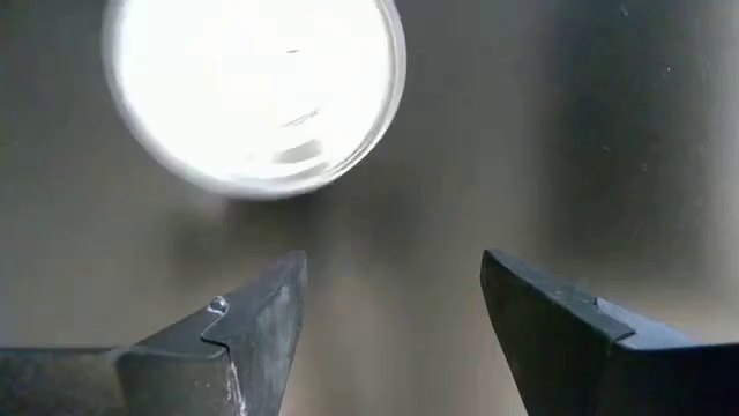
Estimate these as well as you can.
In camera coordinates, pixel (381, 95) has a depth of 16 cm.
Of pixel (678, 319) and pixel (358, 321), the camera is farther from pixel (678, 319).
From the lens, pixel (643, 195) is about 20 cm away.
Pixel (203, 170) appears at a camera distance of 15 cm.
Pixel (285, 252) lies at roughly 16 cm from the camera.
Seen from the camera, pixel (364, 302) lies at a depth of 17 cm.
